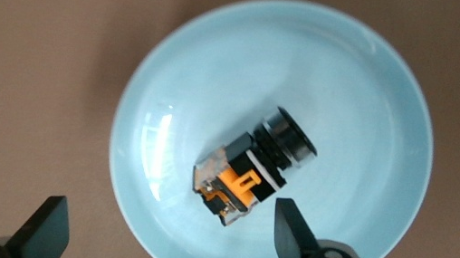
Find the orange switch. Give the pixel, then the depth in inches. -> column 254, row 167, 7.4 inches
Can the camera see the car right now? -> No.
